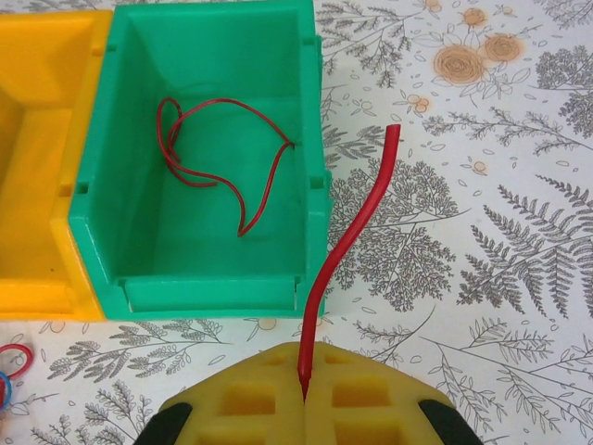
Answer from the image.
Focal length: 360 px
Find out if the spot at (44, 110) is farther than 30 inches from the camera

Nope

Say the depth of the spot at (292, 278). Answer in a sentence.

From where the picture was taken, the spot at (292, 278) is about 7.4 inches away.

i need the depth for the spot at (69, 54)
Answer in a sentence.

In this image, the depth of the spot at (69, 54) is roughly 9.2 inches.

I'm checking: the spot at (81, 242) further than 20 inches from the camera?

Nope

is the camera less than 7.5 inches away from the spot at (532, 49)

Nope

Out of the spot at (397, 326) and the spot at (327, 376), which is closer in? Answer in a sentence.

From the camera's viewpoint, the closer of the spot at (397, 326) and the spot at (327, 376) is the spot at (327, 376).

